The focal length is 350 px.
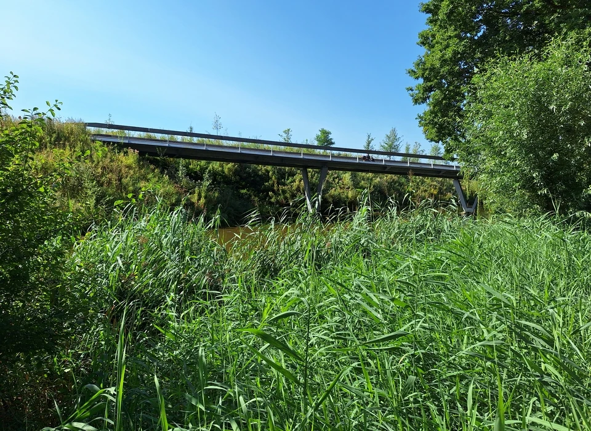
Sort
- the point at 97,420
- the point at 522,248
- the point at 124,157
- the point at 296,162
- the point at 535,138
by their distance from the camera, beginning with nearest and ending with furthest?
the point at 97,420
the point at 522,248
the point at 535,138
the point at 124,157
the point at 296,162

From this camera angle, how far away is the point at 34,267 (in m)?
2.24

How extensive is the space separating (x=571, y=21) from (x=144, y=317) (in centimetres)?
1342

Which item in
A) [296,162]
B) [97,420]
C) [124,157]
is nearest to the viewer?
[97,420]

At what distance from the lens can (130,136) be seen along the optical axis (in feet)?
64.4

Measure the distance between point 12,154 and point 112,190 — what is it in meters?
10.9

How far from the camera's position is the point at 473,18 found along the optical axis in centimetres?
1365

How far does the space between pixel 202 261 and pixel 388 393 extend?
3157mm

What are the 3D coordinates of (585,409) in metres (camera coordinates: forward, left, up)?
(1.55, -1.28, -0.85)

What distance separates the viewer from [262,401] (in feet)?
5.92

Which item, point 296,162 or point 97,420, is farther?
point 296,162

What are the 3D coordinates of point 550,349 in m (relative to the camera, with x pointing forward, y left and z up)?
(1.76, -1.27, -0.67)

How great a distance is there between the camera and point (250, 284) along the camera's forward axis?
3.99 meters

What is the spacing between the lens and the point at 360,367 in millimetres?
2107

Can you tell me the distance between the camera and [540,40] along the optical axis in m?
12.5

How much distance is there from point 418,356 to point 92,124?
2060 cm

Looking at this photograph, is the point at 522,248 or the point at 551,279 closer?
the point at 551,279

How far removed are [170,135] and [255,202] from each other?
21.5 ft

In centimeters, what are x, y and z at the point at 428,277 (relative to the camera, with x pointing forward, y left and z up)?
(309, -117, -54)

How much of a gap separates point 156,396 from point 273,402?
33.1 inches

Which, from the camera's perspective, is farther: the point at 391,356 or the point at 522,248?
the point at 522,248

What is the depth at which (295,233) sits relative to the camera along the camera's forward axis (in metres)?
5.41

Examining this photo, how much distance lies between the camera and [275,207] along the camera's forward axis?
18.7m
